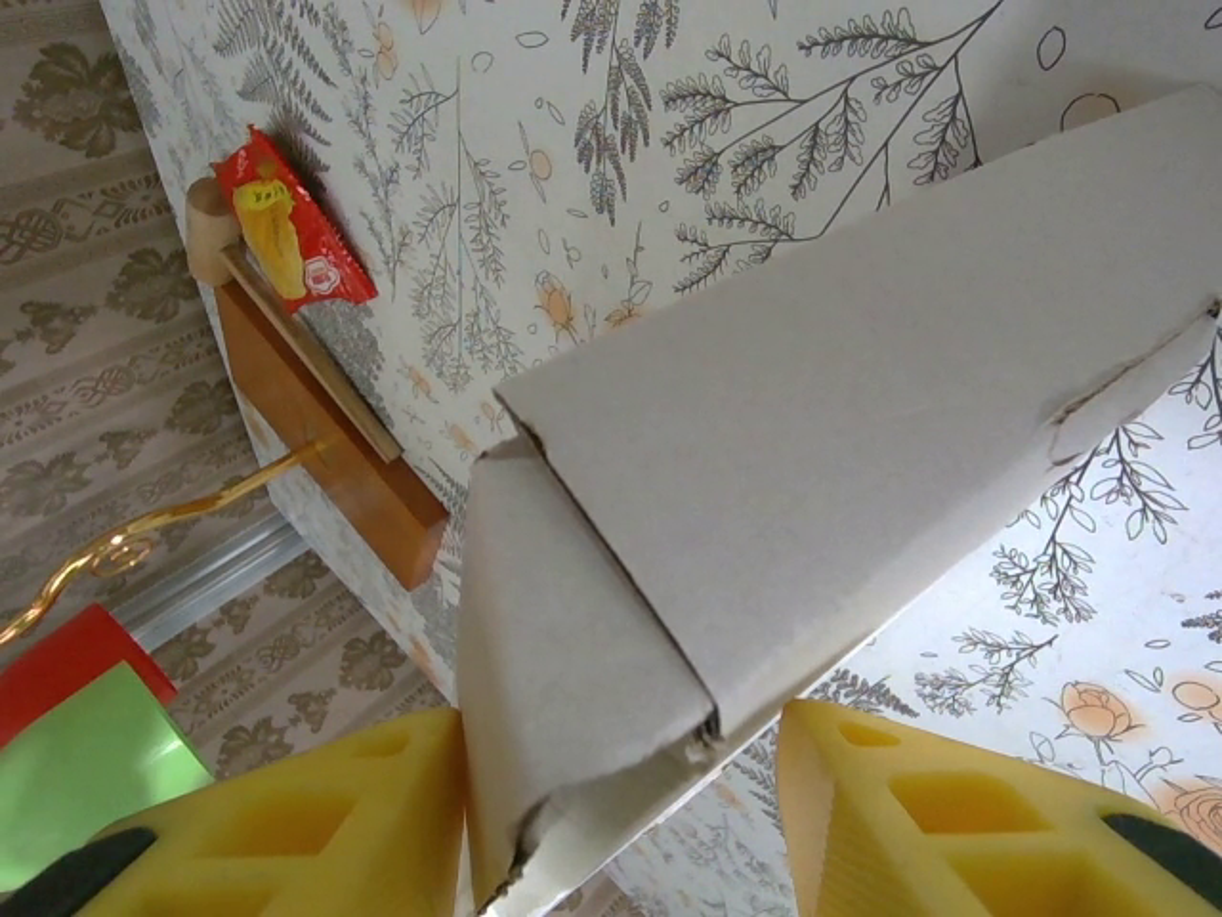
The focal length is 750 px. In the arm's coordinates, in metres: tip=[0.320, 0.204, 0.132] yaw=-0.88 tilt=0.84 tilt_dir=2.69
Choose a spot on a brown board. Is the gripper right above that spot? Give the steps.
Brown board: pixel (325, 440)
Spot straight below the gripper: (1026, 345)
Error right in the image ≈ -0.351 m
Error up in the image ≈ -0.224 m
Image right, in the arm's axes = (cos(yaw), sin(yaw)) = (cos(-0.88), sin(-0.88)) = (0.637, -0.771)
Image up, in the arm's axes = (-sin(yaw), cos(yaw)) = (0.771, 0.637)
Move = error right × image right + error up × image up = -0.351 × (0.637, -0.771) + (-0.224) × (0.771, 0.637) = (-0.396, 0.128) m
New position = tip + move = (0.320, 0.204) + (-0.396, 0.128) = (-0.076, 0.332) m
Distance to move = √((-0.396)² + 0.128²) = 0.416 m
Lined up (within 0.02 m)? 0.416 ≥ 0.02, so no
